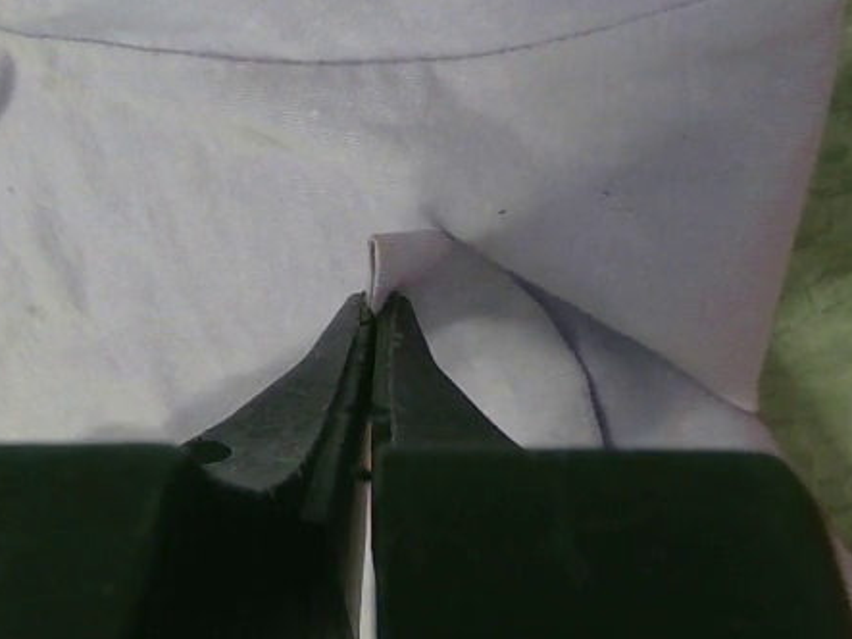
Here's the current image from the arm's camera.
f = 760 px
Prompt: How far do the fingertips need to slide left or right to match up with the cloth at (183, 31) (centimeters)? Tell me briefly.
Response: Just about 4.5 centimetres to the left.

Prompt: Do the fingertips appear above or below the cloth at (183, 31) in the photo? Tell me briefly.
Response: The fingertips appear below the cloth at (183, 31) in the photo.

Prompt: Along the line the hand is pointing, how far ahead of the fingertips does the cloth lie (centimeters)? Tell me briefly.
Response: The cloth: 6.1 centimetres.

